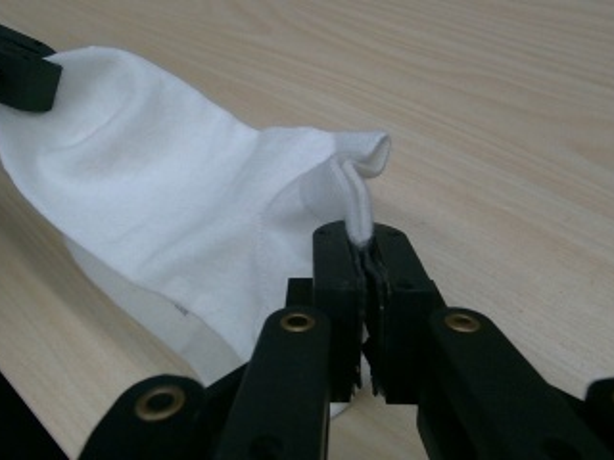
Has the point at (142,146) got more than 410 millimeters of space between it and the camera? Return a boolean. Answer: False
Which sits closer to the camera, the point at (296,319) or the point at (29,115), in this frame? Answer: the point at (296,319)
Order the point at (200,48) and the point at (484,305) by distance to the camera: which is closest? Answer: The point at (484,305).
